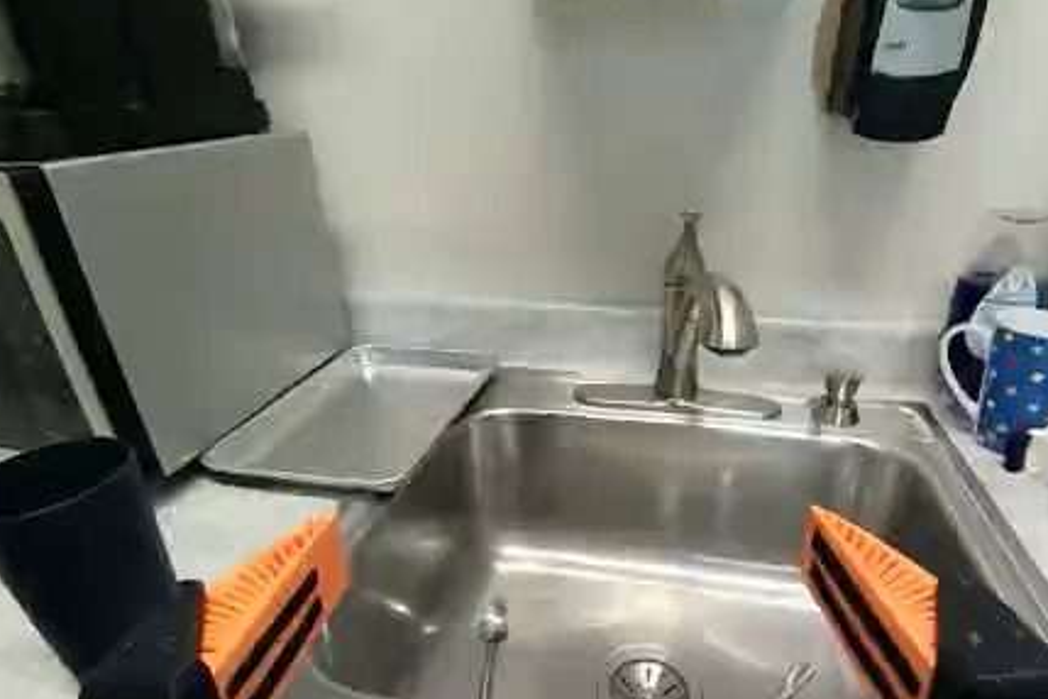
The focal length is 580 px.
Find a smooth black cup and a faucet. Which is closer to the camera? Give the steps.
Smooth black cup: pixel (62, 516), depth ≈ 32.0 cm
Faucet: pixel (707, 309), depth ≈ 50.3 cm
Comparison: 32.0 < 50.3
Closer to the camera: smooth black cup
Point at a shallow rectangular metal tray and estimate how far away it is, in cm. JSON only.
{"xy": [365, 419], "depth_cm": 72.5}
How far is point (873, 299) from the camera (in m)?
0.75
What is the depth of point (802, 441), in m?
0.68
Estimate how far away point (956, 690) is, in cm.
11.2
